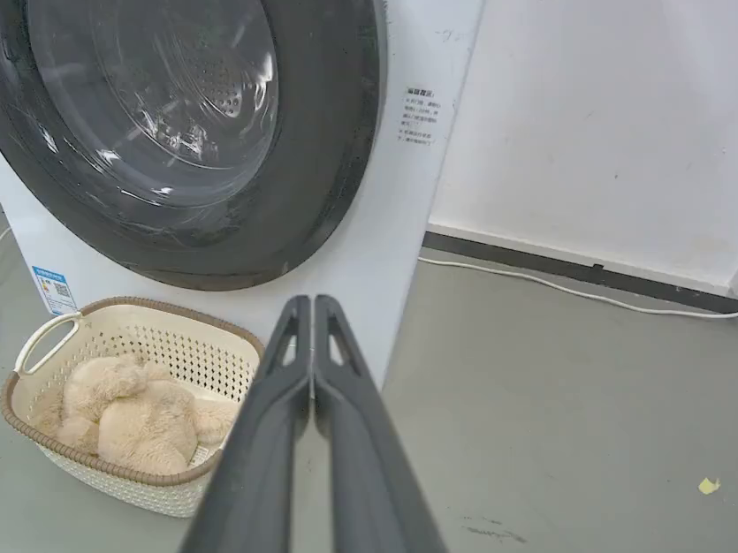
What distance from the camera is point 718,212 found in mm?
920

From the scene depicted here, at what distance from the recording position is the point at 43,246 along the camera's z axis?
1.974 feet

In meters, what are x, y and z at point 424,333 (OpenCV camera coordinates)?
(0.105, 0.109, 0.865)

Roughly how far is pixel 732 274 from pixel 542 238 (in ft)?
1.232

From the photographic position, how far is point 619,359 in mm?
881

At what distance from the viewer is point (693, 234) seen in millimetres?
954

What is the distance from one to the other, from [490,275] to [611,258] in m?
0.248

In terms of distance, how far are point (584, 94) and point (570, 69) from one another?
54 millimetres

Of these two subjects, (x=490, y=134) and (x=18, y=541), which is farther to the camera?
(x=490, y=134)

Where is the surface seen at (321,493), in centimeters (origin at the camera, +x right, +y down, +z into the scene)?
(-6.2, 28.4, 56.4)

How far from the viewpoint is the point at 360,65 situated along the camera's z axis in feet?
1.098

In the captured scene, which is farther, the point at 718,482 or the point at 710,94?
the point at 710,94

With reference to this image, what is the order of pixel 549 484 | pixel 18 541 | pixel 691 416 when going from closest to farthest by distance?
1. pixel 18 541
2. pixel 549 484
3. pixel 691 416

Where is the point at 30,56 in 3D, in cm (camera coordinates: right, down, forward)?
(-37.5, -24.7, 43.0)

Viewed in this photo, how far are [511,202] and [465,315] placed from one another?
268 millimetres

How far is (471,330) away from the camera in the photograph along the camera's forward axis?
0.892m

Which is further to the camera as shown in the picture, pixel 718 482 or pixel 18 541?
pixel 718 482

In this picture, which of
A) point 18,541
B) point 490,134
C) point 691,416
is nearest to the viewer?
point 18,541

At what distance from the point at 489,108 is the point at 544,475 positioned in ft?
2.147

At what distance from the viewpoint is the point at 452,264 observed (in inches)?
41.70

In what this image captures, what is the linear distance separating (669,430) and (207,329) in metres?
0.753

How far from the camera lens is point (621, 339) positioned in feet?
3.041

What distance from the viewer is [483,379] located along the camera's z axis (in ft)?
2.609
